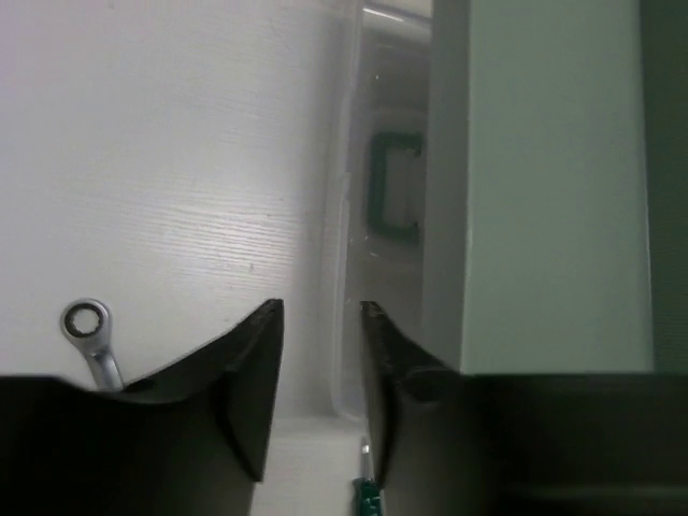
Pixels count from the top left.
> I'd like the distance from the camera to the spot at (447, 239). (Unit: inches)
It's roughly 8.5 in from the lens.
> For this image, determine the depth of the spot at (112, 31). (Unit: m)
Around 0.374 m.
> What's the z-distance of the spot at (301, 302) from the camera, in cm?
About 39.8 cm.
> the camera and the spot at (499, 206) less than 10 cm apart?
No.
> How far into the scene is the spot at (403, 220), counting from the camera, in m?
Its depth is about 0.437 m.
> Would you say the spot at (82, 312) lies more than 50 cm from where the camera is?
No.
